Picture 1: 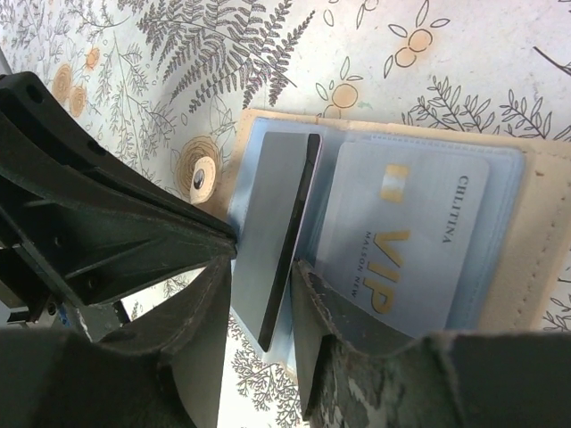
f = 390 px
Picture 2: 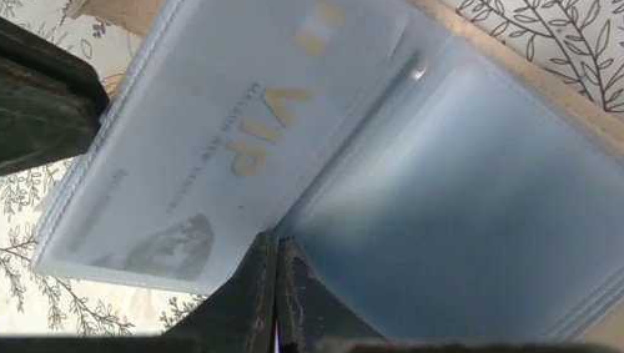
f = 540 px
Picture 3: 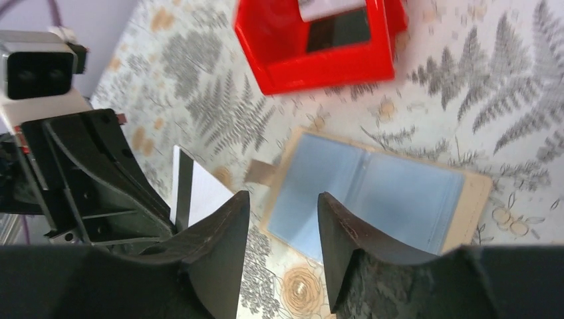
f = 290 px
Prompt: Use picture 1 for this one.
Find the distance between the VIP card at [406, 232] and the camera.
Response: That's 12.1 centimeters.

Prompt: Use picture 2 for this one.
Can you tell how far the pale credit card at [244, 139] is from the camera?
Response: 12.5 centimeters or so.

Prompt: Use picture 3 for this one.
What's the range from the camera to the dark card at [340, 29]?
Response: I'd estimate 26.6 centimeters.

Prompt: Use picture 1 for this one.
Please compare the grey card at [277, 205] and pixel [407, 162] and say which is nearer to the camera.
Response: Pixel [407, 162] is nearer the lens.

